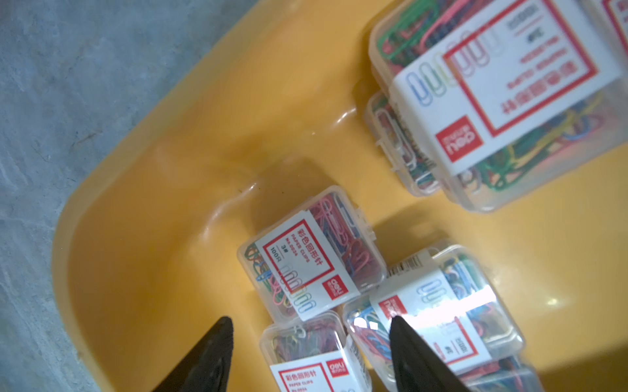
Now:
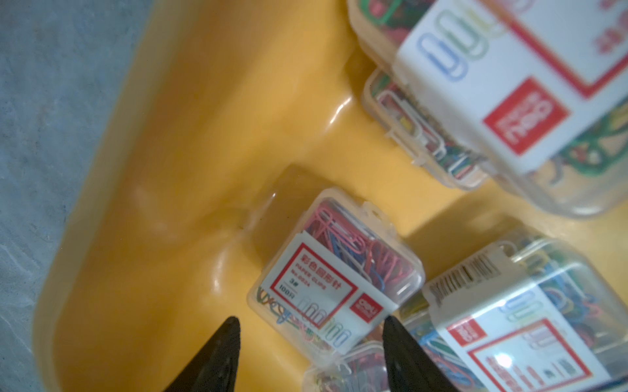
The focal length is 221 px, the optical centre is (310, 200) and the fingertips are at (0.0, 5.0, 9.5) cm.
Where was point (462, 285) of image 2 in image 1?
[395, 273]
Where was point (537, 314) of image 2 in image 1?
[442, 298]
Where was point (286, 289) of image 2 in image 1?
[276, 253]
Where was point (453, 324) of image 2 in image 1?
[383, 301]
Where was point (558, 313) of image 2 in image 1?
[456, 299]
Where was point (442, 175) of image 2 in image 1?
[410, 182]
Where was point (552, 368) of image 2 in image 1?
[451, 345]
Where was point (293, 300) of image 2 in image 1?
[278, 263]
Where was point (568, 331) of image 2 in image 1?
[465, 317]
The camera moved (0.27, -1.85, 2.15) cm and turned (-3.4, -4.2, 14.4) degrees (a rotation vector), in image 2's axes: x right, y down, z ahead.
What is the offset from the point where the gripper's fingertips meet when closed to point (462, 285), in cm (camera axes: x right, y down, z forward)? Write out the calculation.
In image 1: (395, 273)
Lens distortion: small
With the camera's turn undone = (395, 273) rotated by (3.4, 4.2, -14.4) degrees = (427, 235)
Disparity in y = 235 - 285 = -50 px
Pixels from centre = 235 - 200 = 35 px
Depth = (focal length * move down - pixels from centre * move ahead) / disparity = (221 * (-1.85) - 35 * 2.15) / (-50) = (-408.85 - 75.25) / (-50) = -484.1 / (-50) = 9.7 cm
Right of the camera ≈ 6.7 cm
Down from the camera ≈ 3.5 cm
Offset = (right, down, depth) - fingertips = (6.7, 3.5, 9.7) - (0.0, 5.0, 9.5) = (6.7, -1.5, 0.2) cm
Between the fingers? no
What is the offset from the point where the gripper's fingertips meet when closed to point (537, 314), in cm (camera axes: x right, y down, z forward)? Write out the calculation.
In image 1: (442, 298)
Lens distortion: small
With the camera's turn undone = (442, 298) rotated by (3.4, 4.2, -14.4) degrees = (482, 249)
Disparity in y = 249 - 314 = -65 px
Pixels from centre = 249 - 200 = 49 px
Depth = (focal length * move down - pixels from centre * move ahead) / disparity = (221 * (-1.85) - 49 * 2.15) / (-65) = (-408.85 - 105.35) / (-65) = -514.2 / (-65) = 7.9 cm
Right of the camera ≈ 8.2 cm
Down from the camera ≈ 3.8 cm
Offset = (right, down, depth) - fingertips = (8.2, 3.8, 7.9) - (0.0, 5.0, 9.5) = (8.2, -1.2, -1.6) cm
Between the fingers? no
